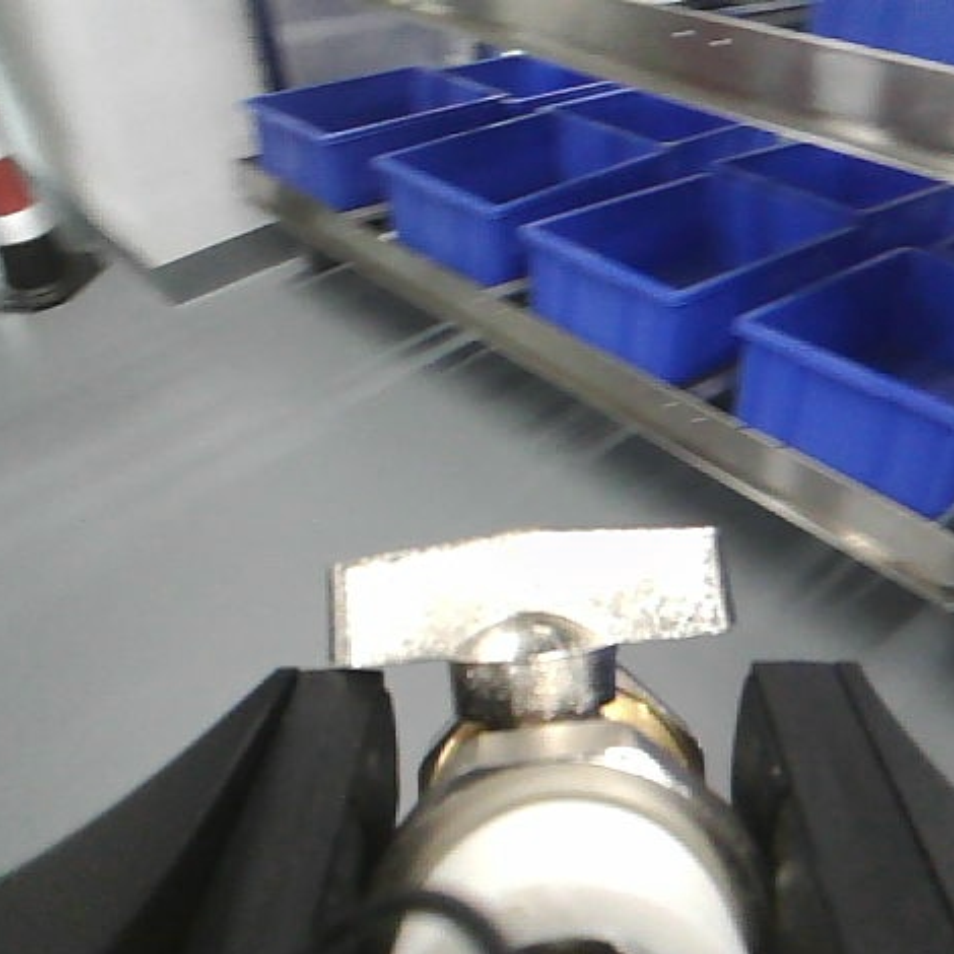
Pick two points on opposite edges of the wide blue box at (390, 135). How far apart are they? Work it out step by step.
Physical size ≈ 58.7 cm
Endpoints: (260, 160), (512, 113)
Apparent size = √((512 − 260)² + (160 − 113)²) = 256 px
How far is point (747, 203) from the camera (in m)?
1.695
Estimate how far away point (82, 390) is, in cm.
232.7
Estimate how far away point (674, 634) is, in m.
0.122
